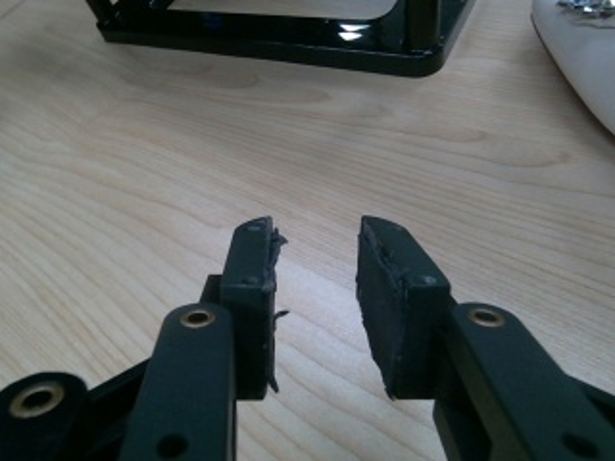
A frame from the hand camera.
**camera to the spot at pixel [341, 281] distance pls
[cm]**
about 16.8 centimeters

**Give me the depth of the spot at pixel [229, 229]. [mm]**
about 194 millimeters

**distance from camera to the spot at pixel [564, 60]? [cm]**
about 18.2 centimeters

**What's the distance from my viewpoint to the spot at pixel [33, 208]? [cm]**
about 23.3 centimeters

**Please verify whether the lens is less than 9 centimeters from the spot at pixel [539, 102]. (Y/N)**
N

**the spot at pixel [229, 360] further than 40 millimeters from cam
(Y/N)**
Y

